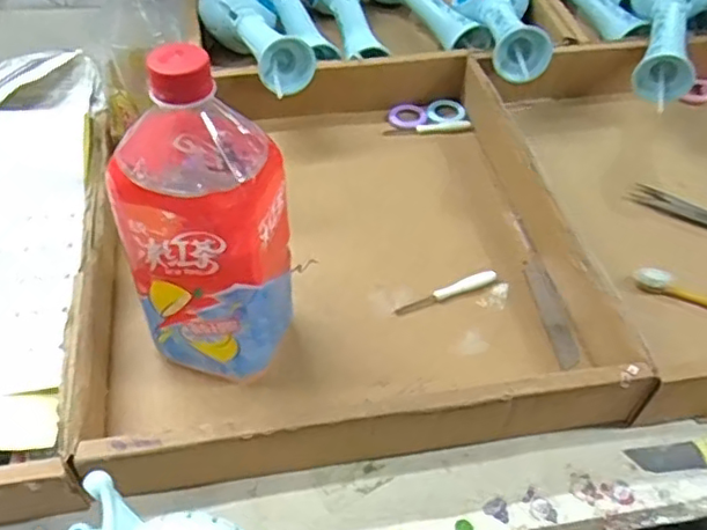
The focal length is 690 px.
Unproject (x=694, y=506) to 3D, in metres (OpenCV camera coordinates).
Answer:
(0.208, 0.147, 0.426)

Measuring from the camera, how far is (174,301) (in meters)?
0.409

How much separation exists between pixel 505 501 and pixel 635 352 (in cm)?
12.5

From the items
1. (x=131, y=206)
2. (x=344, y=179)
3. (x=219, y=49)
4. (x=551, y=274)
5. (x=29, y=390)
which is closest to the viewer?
(x=131, y=206)

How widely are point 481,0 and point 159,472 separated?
0.552 meters

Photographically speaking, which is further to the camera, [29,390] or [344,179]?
[344,179]

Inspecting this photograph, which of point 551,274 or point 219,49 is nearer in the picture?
point 551,274

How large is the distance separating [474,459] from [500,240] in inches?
7.58

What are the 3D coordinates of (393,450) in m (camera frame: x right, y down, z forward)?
(0.025, 0.116, 0.430)

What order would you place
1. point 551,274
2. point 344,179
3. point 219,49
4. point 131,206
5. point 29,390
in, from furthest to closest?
1. point 219,49
2. point 344,179
3. point 551,274
4. point 29,390
5. point 131,206

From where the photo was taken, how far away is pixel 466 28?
694 millimetres

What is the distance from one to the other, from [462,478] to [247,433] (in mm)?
141

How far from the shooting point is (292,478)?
1.384 feet

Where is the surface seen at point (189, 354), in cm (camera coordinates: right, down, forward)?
(-10.8, 5.9, 44.7)

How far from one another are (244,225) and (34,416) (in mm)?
180

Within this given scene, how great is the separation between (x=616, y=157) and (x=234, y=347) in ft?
1.354

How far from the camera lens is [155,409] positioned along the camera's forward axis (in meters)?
0.440

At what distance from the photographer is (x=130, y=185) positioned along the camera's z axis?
1.162ft

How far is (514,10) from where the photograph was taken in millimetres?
674

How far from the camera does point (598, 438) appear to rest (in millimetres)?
451

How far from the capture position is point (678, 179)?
63.0 centimetres

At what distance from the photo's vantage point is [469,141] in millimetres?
641

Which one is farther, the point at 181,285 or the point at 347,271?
the point at 347,271
